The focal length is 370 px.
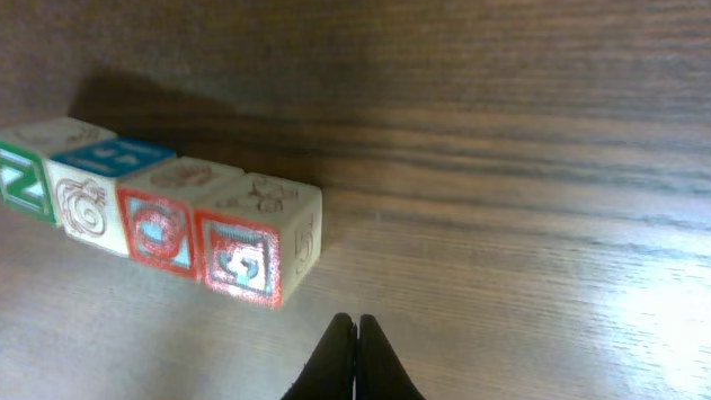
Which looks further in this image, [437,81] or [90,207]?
[90,207]

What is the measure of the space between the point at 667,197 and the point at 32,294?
0.321 metres

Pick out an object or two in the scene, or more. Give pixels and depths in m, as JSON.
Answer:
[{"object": "green-lettered block", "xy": [20, 177], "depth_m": 0.131}]

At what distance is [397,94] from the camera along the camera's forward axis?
107mm

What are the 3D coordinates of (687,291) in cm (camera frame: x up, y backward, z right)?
(-2.6, -10.2, 9.3)

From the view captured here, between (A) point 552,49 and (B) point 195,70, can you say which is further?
(B) point 195,70

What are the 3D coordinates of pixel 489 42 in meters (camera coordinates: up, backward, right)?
(0.041, -0.094, 0.035)

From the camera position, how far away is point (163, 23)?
0.122 meters

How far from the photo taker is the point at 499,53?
0.094 meters

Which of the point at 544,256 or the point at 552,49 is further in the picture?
the point at 544,256

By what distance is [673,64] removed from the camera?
0.084 metres

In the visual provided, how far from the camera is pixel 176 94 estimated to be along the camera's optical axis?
13.2 cm

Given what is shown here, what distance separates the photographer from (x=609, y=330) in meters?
0.114

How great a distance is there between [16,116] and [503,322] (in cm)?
22.6

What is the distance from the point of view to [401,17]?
98 millimetres

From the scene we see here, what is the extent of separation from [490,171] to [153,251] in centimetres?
11.2

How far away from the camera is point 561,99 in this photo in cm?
9.4

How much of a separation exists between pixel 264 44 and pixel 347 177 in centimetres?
5.0
